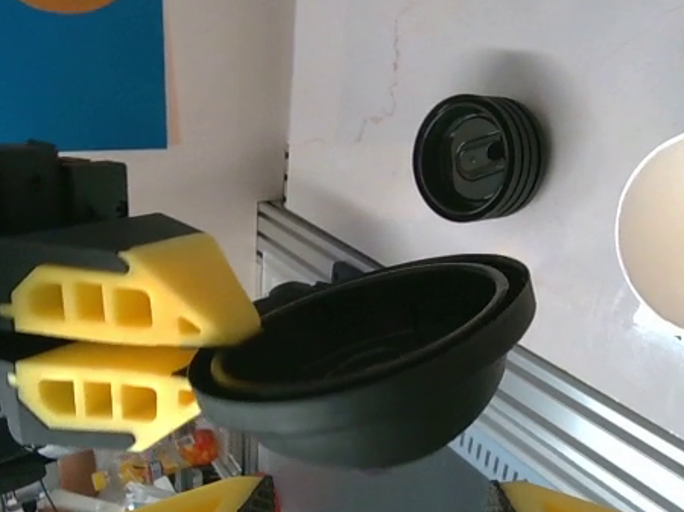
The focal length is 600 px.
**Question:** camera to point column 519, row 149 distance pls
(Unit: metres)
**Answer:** approximately 0.399 m

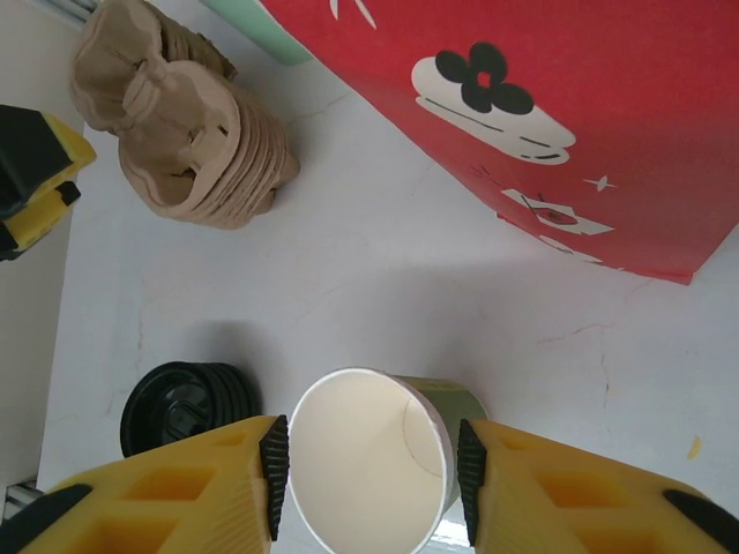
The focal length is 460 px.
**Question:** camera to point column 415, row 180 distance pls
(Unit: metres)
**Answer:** approximately 0.338 m

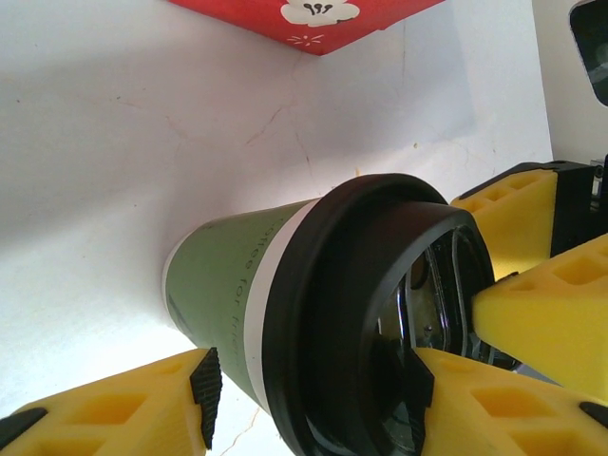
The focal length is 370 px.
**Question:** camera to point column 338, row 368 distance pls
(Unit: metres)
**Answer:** approximately 0.080 m

